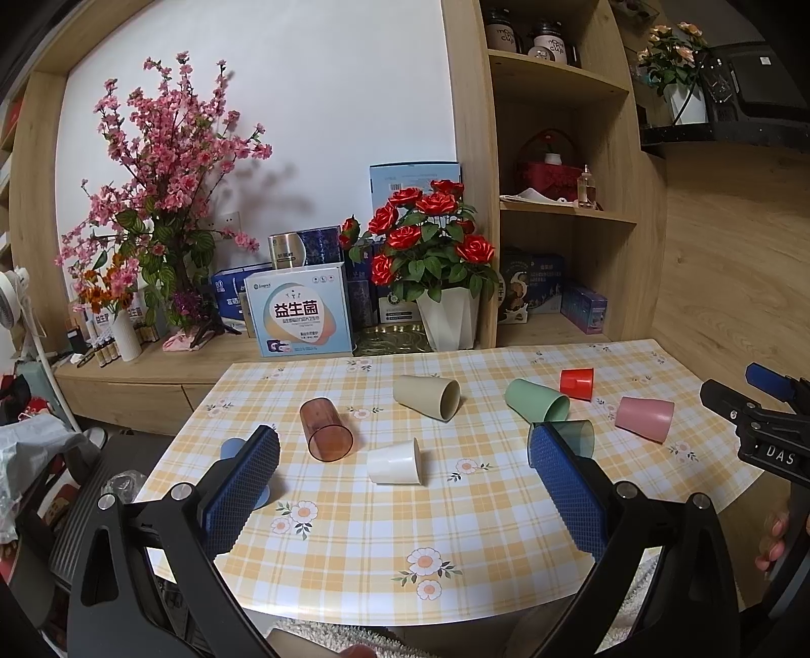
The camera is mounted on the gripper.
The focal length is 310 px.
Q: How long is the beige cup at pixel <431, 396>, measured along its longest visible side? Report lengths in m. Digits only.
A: 0.119
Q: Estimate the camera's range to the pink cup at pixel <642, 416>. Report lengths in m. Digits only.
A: 0.393
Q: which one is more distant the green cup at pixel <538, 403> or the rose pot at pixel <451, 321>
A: rose pot
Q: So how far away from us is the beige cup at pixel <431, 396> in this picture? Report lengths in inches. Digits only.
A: 19.6
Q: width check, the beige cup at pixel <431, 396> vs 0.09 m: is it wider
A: nope
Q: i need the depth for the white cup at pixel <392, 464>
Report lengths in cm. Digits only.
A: 37.6
